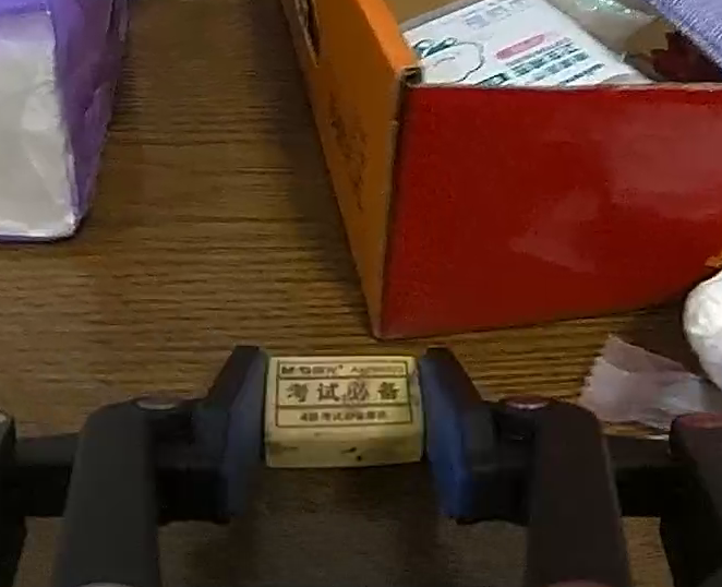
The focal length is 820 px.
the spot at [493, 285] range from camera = 0.19 m
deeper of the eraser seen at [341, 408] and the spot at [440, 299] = The spot at [440, 299]
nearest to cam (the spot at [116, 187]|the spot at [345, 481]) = The spot at [345, 481]
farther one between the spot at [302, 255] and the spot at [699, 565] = The spot at [302, 255]
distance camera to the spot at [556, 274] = 0.19 m
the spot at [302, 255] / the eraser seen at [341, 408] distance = 0.08 m
